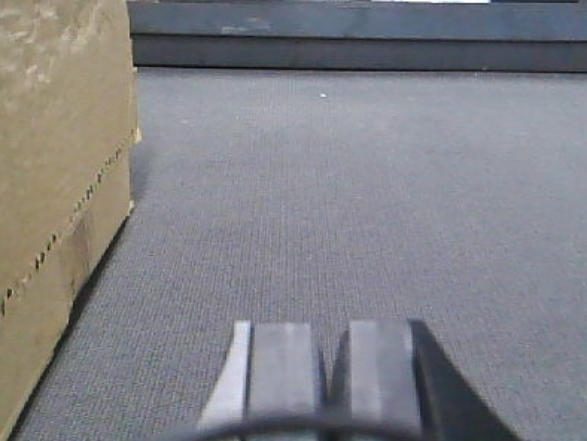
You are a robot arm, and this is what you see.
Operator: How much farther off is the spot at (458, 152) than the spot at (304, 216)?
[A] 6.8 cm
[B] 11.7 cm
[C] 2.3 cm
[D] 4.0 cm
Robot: [B] 11.7 cm
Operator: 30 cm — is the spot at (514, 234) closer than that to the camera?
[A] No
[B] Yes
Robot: [A] No
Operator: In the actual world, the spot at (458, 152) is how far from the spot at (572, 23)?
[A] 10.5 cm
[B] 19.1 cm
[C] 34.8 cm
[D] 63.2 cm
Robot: [C] 34.8 cm
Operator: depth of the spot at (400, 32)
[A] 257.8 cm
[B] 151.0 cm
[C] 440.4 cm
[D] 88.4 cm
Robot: [D] 88.4 cm
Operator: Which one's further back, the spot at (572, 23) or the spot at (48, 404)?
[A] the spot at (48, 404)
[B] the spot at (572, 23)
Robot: [B] the spot at (572, 23)
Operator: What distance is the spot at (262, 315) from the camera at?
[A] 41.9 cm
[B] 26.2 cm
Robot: [A] 41.9 cm
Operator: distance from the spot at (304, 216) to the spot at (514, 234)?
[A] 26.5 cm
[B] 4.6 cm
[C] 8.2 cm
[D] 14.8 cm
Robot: [D] 14.8 cm
